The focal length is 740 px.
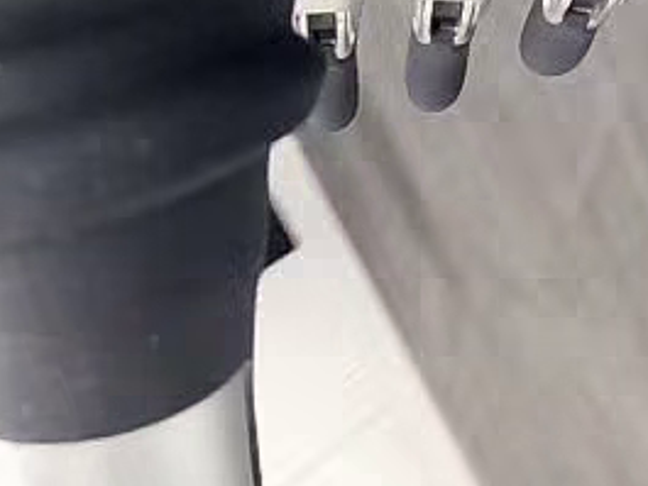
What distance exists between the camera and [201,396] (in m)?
0.067

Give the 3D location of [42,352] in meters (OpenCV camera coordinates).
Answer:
(-0.023, 0.009, 0.058)

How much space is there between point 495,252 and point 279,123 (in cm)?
107.4

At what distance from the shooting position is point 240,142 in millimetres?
60

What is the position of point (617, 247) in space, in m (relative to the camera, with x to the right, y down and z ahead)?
(0.349, 0.007, 0.930)

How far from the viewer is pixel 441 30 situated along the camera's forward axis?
0.599 ft

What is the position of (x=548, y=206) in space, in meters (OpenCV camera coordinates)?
(0.284, -0.045, 0.978)

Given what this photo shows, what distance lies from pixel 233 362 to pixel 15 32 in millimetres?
35

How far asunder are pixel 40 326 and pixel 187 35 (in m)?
0.025

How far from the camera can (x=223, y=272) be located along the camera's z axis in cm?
6.4

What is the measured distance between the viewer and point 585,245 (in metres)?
0.965

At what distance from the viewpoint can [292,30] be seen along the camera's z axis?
0.213 feet

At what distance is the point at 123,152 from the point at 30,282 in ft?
0.042

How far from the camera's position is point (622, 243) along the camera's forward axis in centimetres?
92.2

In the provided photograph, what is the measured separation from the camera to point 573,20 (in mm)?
174

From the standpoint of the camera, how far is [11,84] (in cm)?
4.9
